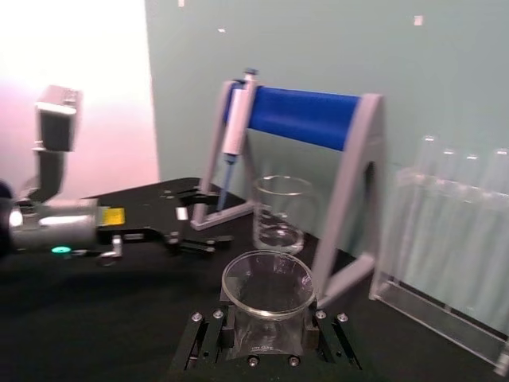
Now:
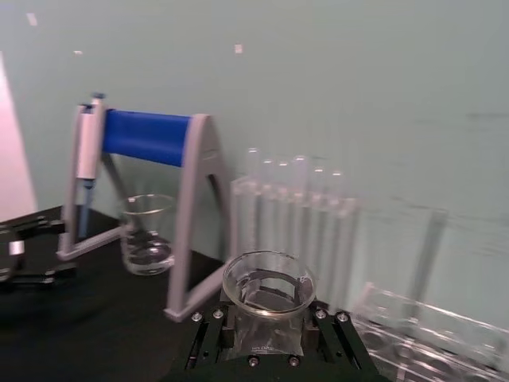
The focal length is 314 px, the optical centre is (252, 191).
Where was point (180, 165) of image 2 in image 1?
[341, 148]
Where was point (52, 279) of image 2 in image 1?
[213, 249]
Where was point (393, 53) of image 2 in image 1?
out of view
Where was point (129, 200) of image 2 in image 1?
[264, 178]
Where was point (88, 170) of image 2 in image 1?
[234, 146]
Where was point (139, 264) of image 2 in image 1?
[268, 245]
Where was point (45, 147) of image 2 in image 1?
[176, 122]
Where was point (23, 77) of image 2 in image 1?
[165, 56]
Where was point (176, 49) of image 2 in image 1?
[335, 24]
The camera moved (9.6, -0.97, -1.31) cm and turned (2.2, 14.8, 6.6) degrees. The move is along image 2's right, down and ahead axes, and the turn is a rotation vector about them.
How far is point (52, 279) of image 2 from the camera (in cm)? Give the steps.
Same point in image 1: (213, 249)
Lens distortion: small
With the camera's turn undone = (213, 249) rotated by (-2.2, -14.8, -6.6) degrees = (134, 275)
Disparity in x = 134 - 52 = 82 px
Pixels from centre = 134 - 252 = -118 px
Depth = (focal length × move right - pixels from centre × move ahead) / disparity = (314 × 9.6 - (-118) × (-1.31)) / 82 = (3014.4 - 154.58) / 82 = 2859.82 / 82 = 34.9 cm
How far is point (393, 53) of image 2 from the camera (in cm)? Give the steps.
Same point in image 1: out of view, so can't triangulate
Depth ≈ 33.6 cm
